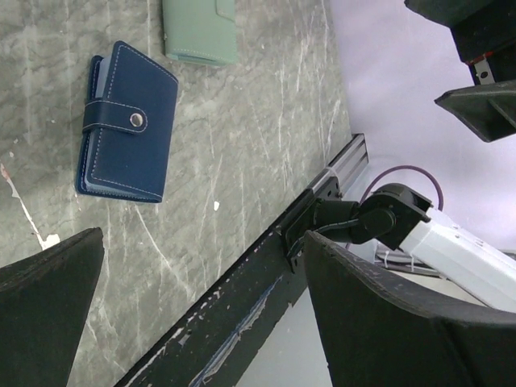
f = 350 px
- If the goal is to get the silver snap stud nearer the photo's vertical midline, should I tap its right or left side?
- Left.
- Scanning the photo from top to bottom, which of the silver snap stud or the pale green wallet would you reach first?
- The pale green wallet.
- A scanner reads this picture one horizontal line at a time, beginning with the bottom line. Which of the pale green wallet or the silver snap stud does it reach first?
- The silver snap stud.
